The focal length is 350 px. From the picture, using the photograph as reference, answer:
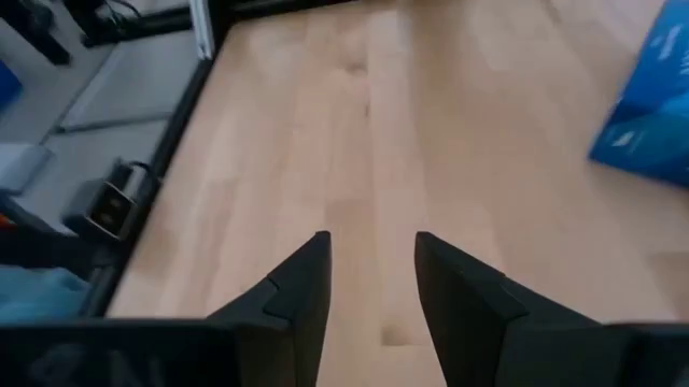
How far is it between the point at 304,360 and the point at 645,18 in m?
0.564

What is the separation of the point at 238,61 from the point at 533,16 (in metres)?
0.422

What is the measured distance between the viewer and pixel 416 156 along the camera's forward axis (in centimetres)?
35.0

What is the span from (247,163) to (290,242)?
0.122 metres

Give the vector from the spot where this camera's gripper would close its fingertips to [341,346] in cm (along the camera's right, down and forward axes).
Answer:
(-1.2, 9.1, 14.0)

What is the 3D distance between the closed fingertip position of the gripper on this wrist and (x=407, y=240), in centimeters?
19.0

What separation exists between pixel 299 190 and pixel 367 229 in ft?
0.273

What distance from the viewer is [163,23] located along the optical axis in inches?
25.54

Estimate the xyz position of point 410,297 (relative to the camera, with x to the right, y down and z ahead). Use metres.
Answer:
(0.050, 0.078, 0.263)

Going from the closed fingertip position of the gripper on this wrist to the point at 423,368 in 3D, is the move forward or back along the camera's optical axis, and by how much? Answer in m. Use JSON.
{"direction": "forward", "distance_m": 0.123}

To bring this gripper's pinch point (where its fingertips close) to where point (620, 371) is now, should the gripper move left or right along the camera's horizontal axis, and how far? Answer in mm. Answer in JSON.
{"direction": "right", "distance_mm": 20}

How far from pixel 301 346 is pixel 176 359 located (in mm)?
37

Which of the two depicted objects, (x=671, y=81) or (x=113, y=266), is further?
(x=113, y=266)

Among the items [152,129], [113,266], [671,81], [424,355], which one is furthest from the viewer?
[152,129]

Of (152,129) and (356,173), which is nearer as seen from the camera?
(356,173)

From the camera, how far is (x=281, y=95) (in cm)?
45.8

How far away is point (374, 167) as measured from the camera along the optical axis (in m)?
0.350

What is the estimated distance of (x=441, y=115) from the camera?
38.0 cm

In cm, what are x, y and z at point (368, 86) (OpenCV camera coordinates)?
(3.1, -13.2, 43.6)

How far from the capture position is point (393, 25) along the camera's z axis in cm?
51.7

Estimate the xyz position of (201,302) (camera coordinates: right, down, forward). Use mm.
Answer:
(-118, 91, 291)

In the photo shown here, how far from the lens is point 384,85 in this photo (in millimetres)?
431

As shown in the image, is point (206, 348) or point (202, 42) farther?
point (202, 42)

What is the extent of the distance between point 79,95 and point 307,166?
9.508ft

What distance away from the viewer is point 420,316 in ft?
0.830

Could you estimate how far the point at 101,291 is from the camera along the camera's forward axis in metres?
0.309

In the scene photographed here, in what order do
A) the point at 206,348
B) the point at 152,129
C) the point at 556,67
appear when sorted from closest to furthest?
1. the point at 206,348
2. the point at 556,67
3. the point at 152,129
